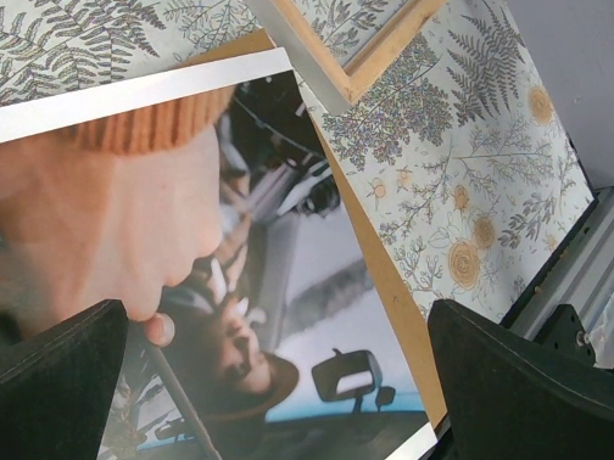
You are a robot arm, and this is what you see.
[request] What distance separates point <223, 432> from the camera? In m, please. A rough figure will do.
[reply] I'd estimate 0.29 meters.
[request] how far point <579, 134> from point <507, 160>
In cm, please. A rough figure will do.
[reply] Just about 20 centimeters.
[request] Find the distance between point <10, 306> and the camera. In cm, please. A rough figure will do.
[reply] I'd estimate 24 centimeters.
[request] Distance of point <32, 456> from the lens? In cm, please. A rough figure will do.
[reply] 9 centimeters, roughly.
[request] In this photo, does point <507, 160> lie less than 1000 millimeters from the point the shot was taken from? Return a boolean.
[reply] True
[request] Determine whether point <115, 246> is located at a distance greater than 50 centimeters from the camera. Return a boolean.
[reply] False
